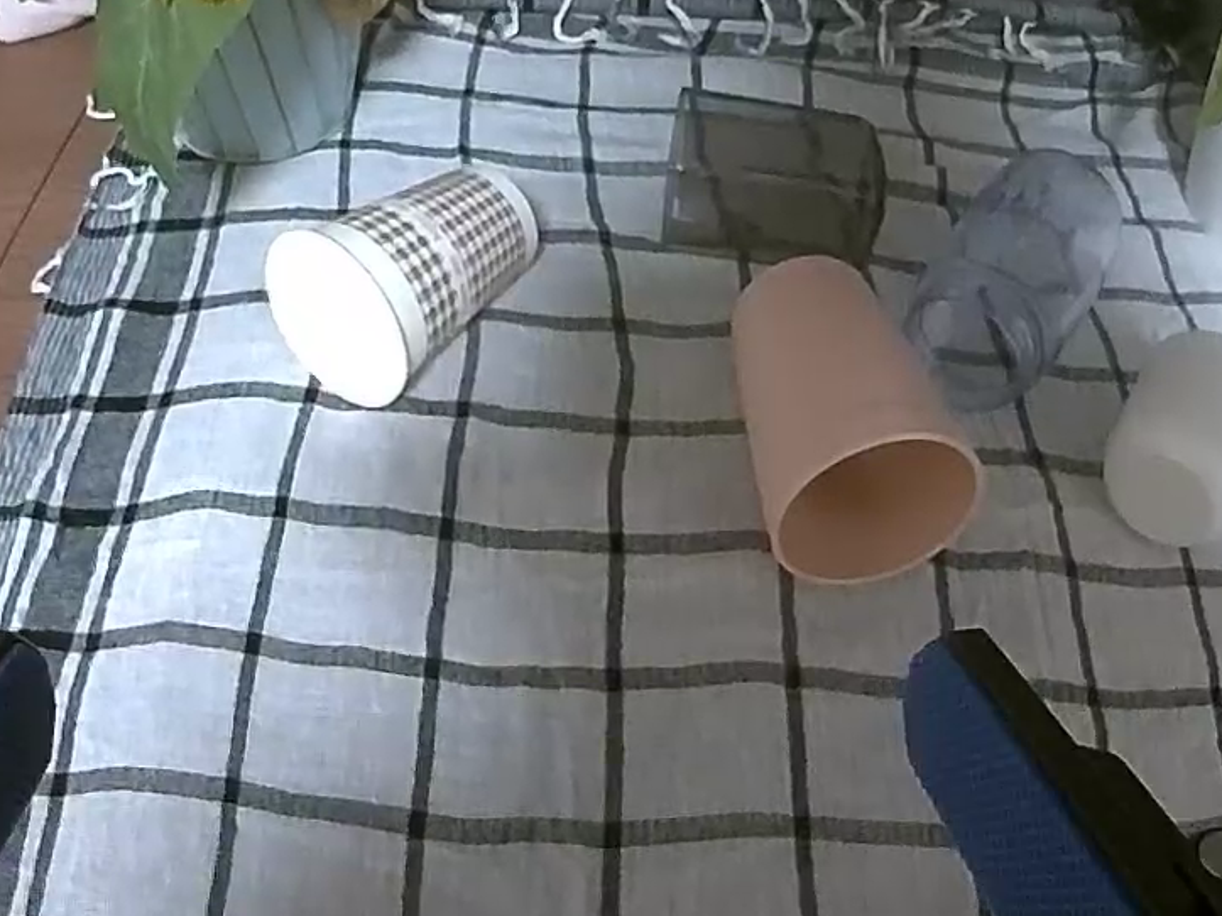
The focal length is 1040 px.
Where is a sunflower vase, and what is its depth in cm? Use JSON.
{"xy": [264, 76], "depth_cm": 46.4}
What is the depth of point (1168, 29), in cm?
52.1
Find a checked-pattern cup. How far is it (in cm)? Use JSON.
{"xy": [408, 279], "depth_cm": 37.2}
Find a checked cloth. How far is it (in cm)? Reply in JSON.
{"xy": [492, 719], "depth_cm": 32.0}
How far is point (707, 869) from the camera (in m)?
0.28
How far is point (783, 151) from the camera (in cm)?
49.0
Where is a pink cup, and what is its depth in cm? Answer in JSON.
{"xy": [847, 431], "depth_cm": 30.6}
